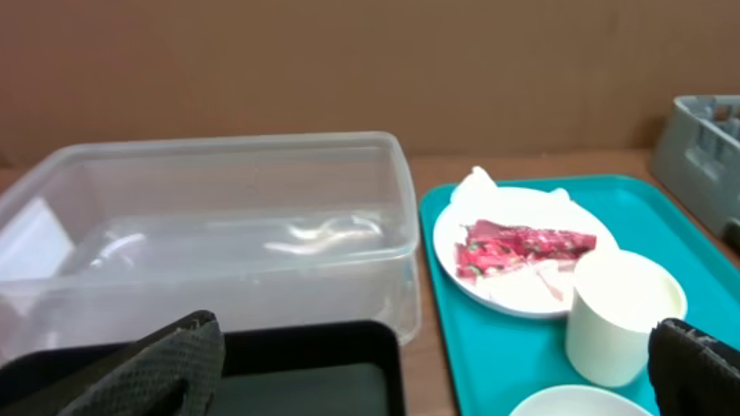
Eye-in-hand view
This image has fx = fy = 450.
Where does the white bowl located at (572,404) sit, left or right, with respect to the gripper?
right
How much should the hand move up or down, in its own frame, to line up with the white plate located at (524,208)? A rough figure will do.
down 18 centimetres
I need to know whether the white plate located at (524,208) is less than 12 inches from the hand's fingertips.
no
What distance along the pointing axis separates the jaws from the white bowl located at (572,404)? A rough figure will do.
about 13 centimetres
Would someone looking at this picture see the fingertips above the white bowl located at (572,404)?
yes
